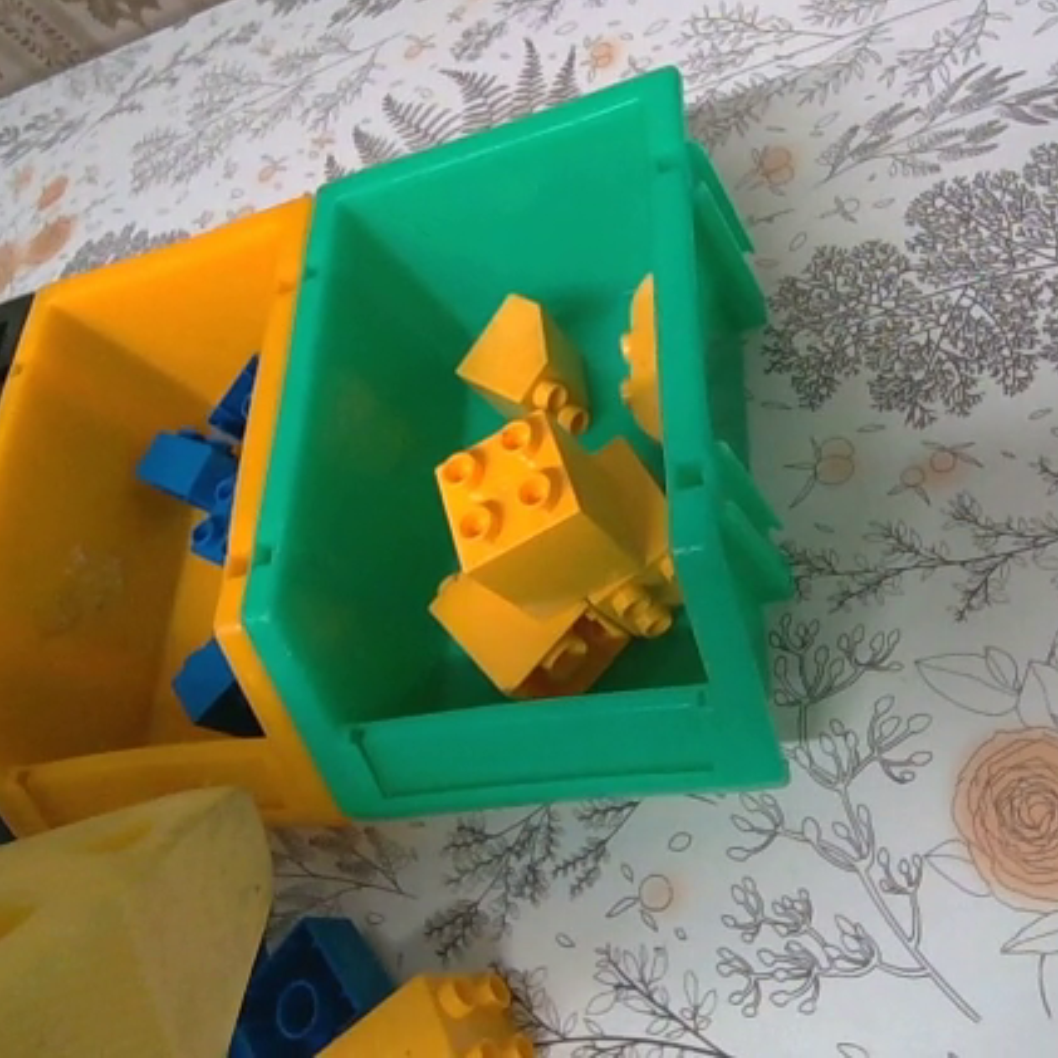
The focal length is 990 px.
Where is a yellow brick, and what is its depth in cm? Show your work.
Location: (521, 365)
Edge pixels: (484, 333), (587, 405)
Size in the image = sqrt((587 - 484)^2 + (405 - 333)^2) = 126 px
Physical size: about 3.9 cm
Depth = focal length * physical size / size in the image = 990 * 3.9 / 126 = 30.6 cm
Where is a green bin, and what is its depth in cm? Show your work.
Location: (584, 197)
Edge pixels: (477, 137), (533, 800)
Size in the image = sqrt((533 - 477)^2 + (800 - 137)^2) = 665 px
Physical size: about 18.1 cm
Depth = focal length * physical size / size in the image = 990 * 18.1 / 665 = 26.9 cm
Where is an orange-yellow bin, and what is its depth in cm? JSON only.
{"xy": [76, 599], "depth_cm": 31.9}
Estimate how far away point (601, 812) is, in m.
0.266
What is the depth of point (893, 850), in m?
0.234
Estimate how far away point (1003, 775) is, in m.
0.231
